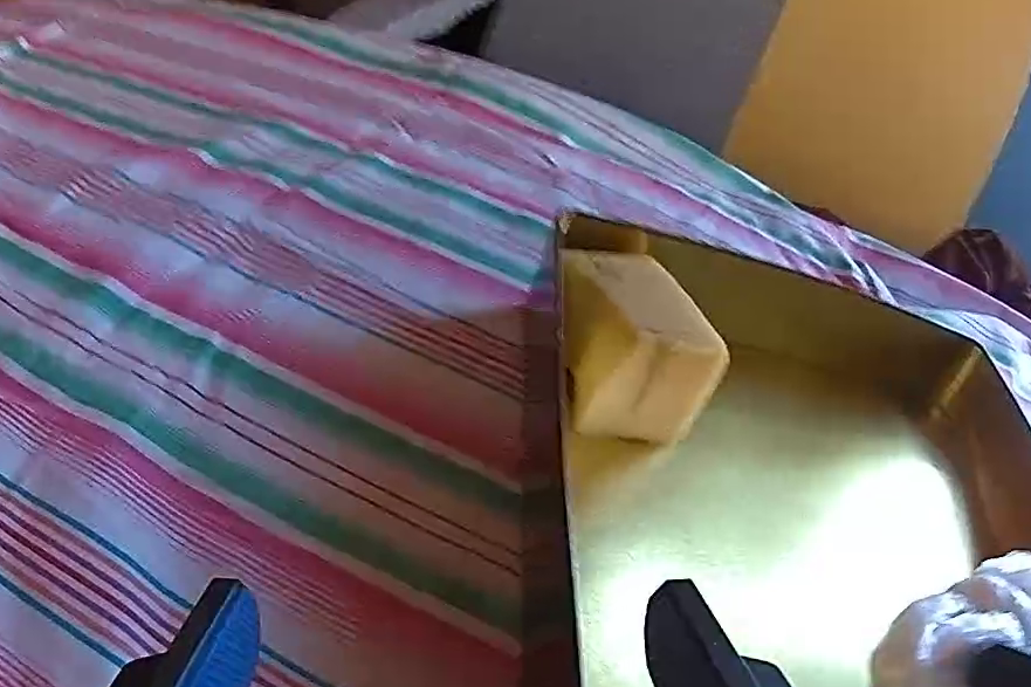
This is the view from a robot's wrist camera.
In this photo, the way the tray at (797, 516) must go, left or right, to reach the sponge block at (639, 352) is left.
The answer for where the sponge block at (639, 352) is vertically in the image relative to the tray at (797, 516) is up.
